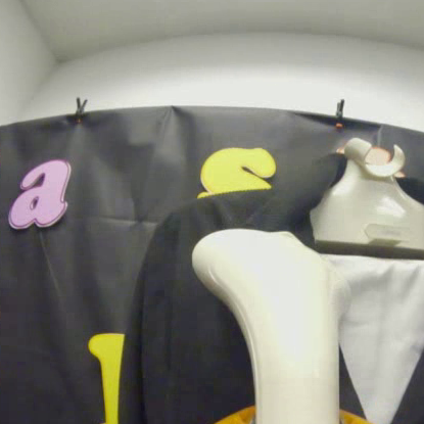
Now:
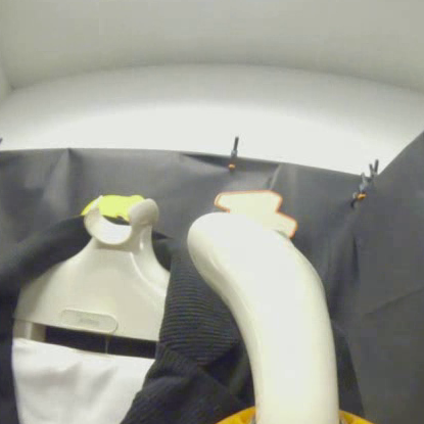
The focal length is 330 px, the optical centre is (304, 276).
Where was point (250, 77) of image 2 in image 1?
[323, 45]
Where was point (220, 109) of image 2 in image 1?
[310, 75]
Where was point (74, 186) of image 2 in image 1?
[188, 141]
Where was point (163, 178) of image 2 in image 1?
[280, 133]
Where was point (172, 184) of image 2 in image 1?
[290, 139]
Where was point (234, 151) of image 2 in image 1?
[339, 112]
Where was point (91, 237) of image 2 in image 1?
[352, 170]
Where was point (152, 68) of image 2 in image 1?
[221, 36]
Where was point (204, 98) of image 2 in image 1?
[286, 64]
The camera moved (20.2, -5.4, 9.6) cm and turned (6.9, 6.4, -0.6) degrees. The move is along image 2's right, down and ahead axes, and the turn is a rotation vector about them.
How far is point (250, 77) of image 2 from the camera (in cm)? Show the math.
In image 1: (323, 45)
Lens distortion: too large to triangulate
Estimated depth ≈ 118.3 cm
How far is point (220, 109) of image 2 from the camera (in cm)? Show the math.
In image 1: (310, 75)
Lens distortion: too large to triangulate
Estimated depth ≈ 106.5 cm
